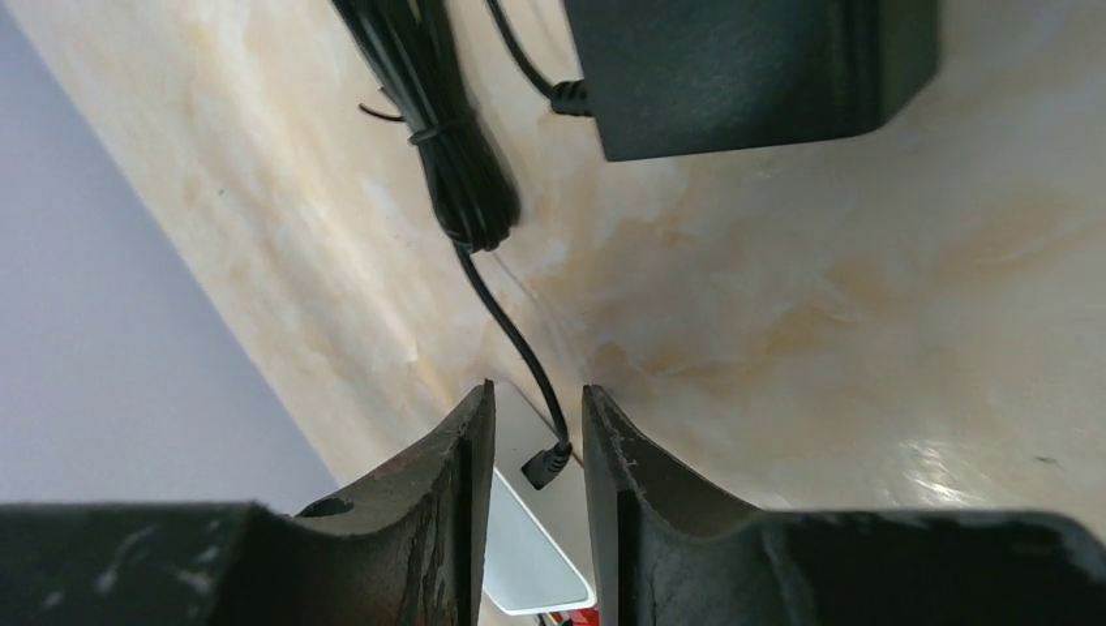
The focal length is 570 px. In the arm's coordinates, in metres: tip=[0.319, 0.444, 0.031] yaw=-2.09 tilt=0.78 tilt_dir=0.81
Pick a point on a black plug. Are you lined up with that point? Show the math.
Black plug: at (547, 463)
Going straight down, the gripper lands at: (566, 373)
Offset right in the picture ≈ 0.002 m
Offset up in the picture ≈ -0.029 m
Picture right, in the arm's axes = (cos(yaw), sin(yaw)) = (cos(-2.09), sin(-2.09)) = (-0.496, -0.868)
Picture up, in the arm's axes = (-sin(yaw), cos(yaw)) = (0.868, -0.496)
Move = offset right · picture right + offset up · picture up = 0.002 · (-0.496, -0.868) + (-0.029) · (0.868, -0.496) = (-0.026, 0.013) m
New position = tip + move = (0.319, 0.444) + (-0.026, 0.013) = (0.293, 0.457) m
Length of the move = √((-0.026)² + 0.013²) = 0.029 m
Lined up (within 0.02 m)? 0.029 ≥ 0.02, so no
